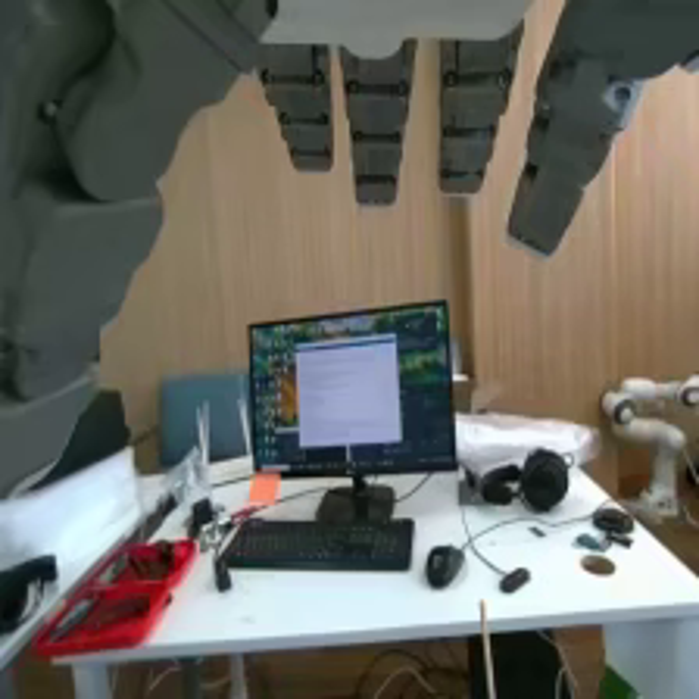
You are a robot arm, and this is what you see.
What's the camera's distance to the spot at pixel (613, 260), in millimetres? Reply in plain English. The z-distance from the camera to the spot at pixel (613, 260) is 2563 millimetres.
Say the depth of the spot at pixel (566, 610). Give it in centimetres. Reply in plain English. Looking through the camera, the spot at pixel (566, 610) is about 73.2 centimetres away.
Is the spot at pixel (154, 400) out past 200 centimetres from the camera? Yep
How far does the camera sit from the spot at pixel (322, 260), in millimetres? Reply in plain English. From where the picture was taken, the spot at pixel (322, 260) is about 2801 millimetres away.
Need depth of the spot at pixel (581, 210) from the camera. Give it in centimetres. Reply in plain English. The camera is separated from the spot at pixel (581, 210) by 255.0 centimetres.
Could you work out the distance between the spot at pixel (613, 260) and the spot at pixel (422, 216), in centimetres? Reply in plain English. Between the spot at pixel (613, 260) and the spot at pixel (422, 216), the distance is 116.4 centimetres.
